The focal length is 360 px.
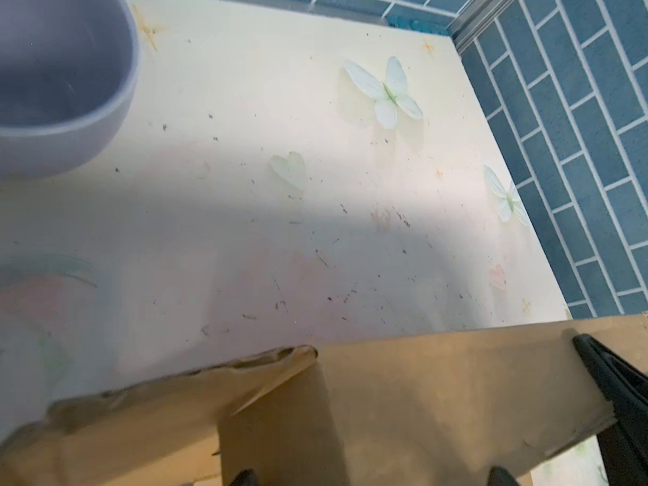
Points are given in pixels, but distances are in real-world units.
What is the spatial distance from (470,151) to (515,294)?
202 mm

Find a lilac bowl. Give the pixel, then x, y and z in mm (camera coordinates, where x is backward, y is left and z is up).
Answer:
(0, 69), at (-232, 175, 88)

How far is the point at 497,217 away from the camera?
1.602 feet

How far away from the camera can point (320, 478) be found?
0.078 metres

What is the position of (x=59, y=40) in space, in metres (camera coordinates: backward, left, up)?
(-0.231, 0.144, 0.104)

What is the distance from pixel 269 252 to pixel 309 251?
0.035 meters

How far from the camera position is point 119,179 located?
253 mm

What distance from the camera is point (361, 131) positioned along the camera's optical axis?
15.39 inches

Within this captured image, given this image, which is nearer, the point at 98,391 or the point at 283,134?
the point at 98,391

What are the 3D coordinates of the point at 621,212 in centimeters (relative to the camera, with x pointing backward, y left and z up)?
(-49.8, -45.7, 4.4)

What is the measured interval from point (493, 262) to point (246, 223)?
12.87 inches

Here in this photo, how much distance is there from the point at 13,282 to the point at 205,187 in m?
0.118

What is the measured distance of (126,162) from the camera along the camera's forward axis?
0.259m

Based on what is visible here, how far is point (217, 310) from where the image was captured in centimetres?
25.3

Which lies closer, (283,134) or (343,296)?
(343,296)

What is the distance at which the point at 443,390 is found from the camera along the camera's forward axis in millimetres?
103

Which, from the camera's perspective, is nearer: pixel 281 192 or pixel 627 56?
pixel 281 192

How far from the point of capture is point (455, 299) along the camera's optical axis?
15.04 inches
